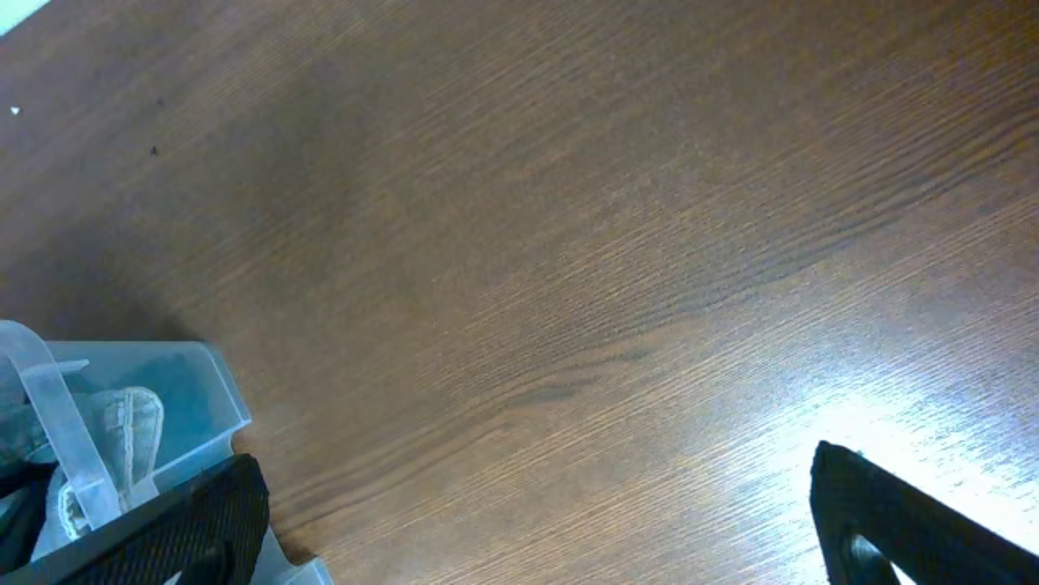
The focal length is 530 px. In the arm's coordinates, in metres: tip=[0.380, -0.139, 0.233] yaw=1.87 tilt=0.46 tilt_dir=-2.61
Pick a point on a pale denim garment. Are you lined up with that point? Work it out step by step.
Pale denim garment: at (120, 413)
Spot straight below the gripper: (558, 352)
Gap right in the image ≈ -0.226 m
Gap up in the image ≈ -0.029 m
Image right, in the arm's axes = (cos(yaw), sin(yaw)) = (cos(1.87), sin(1.87)) = (-0.295, 0.956)
Image up, in the arm's axes = (-sin(yaw), cos(yaw)) = (-0.956, -0.295)
Move = gap right × image right + gap up × image up = -0.226 × (-0.295, 0.956) + (-0.029) × (-0.956, -0.295) = (0.094, -0.208) m
Goal = tip + move = (0.380, -0.139) + (0.094, -0.208) = (0.474, -0.347) m
Distance to move = √(0.094² + (-0.208)²) = 0.228 m
Lined up (within 0.02 m)? 0.228 ≥ 0.02, so no
